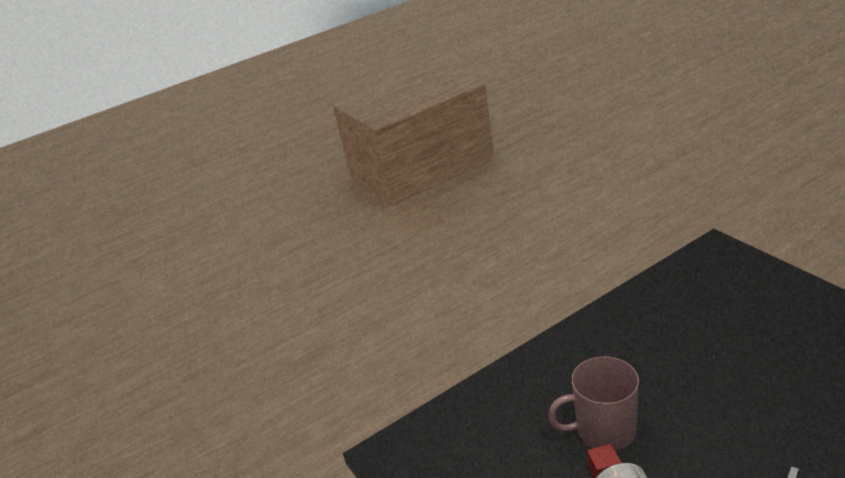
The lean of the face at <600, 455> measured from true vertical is 90 degrees.
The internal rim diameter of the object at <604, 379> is 91 mm.
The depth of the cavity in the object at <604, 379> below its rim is 96 mm.
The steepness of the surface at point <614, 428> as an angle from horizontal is 88 degrees.
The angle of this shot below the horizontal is 34 degrees.
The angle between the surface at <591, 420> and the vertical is 2 degrees.
